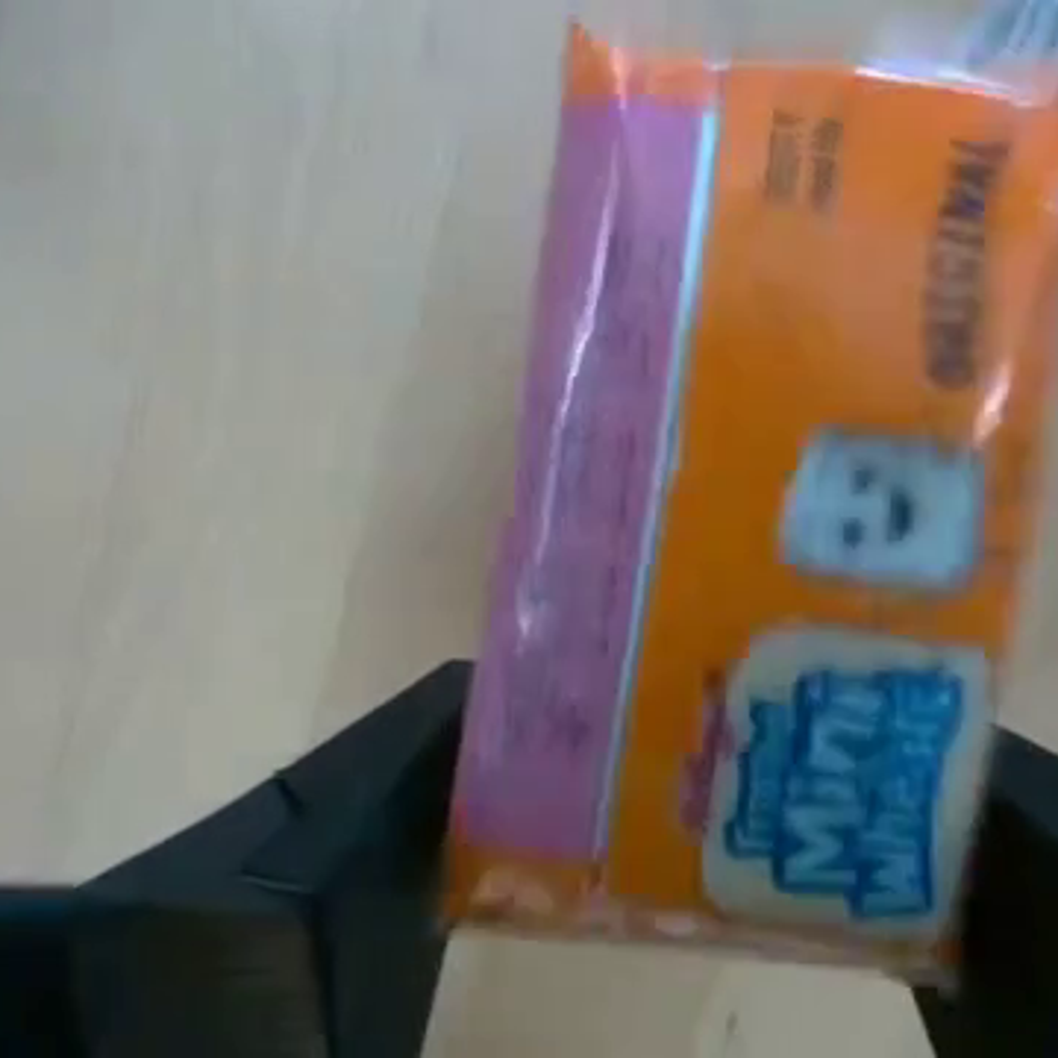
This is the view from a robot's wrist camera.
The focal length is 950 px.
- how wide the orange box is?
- 1.5 inches
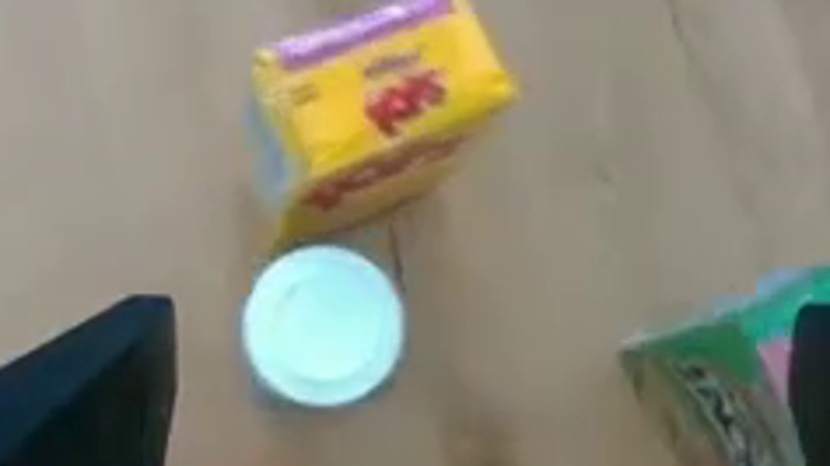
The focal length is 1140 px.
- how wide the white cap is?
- 1.8 inches
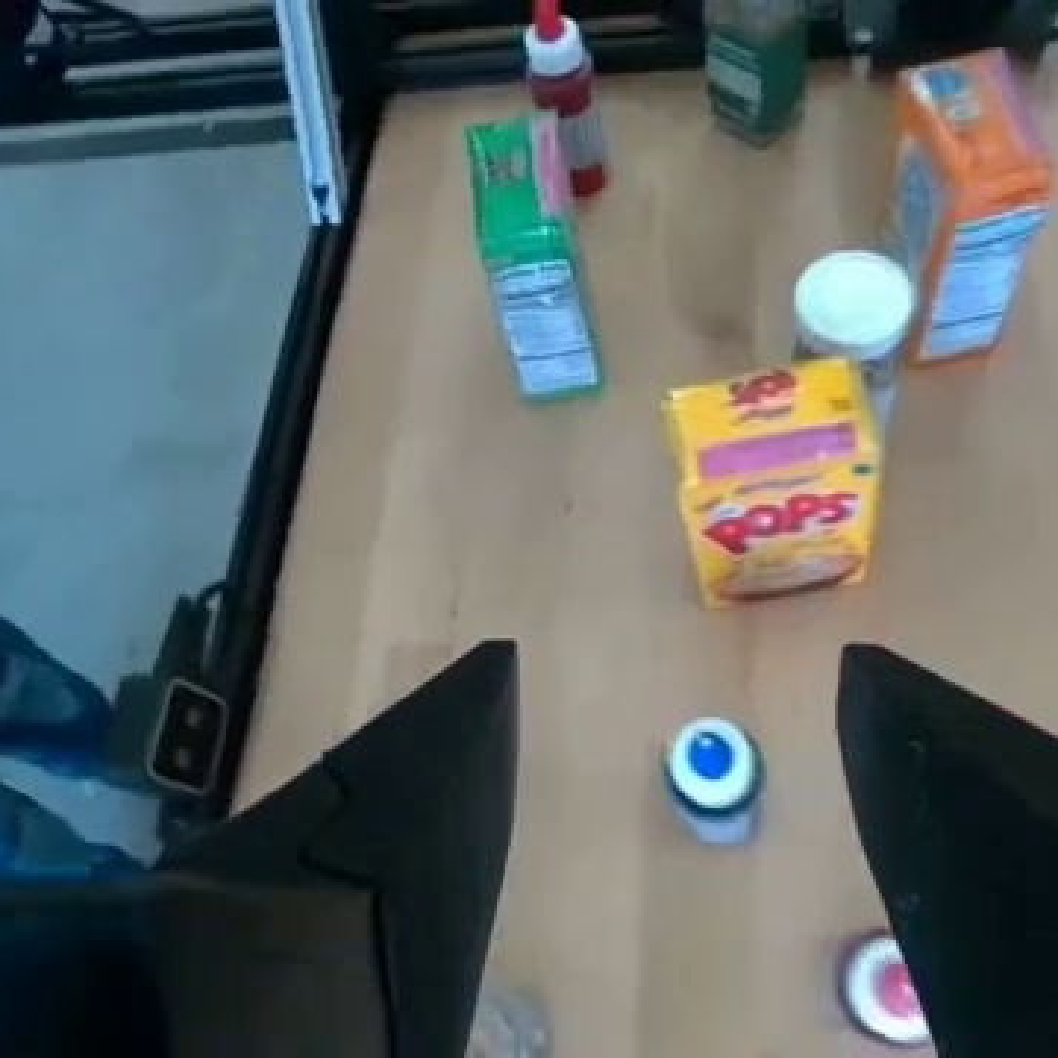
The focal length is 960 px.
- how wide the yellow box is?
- 2.8 inches
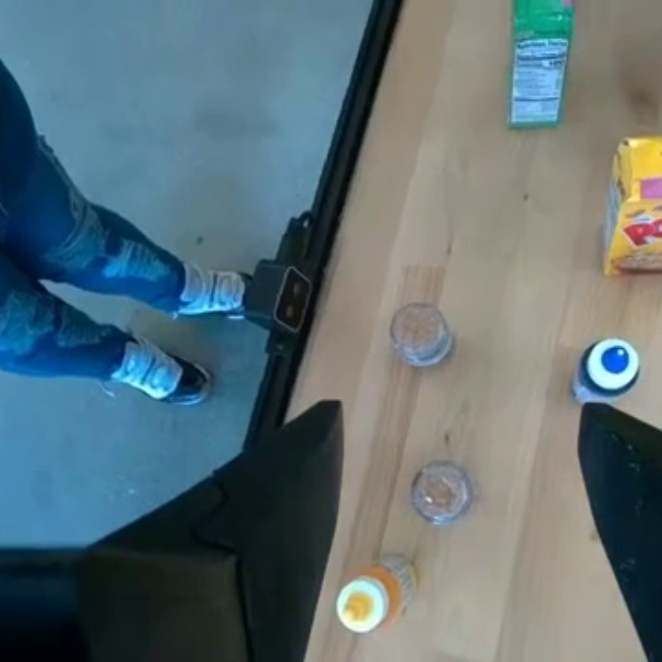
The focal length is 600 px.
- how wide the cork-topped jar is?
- 1.6 inches
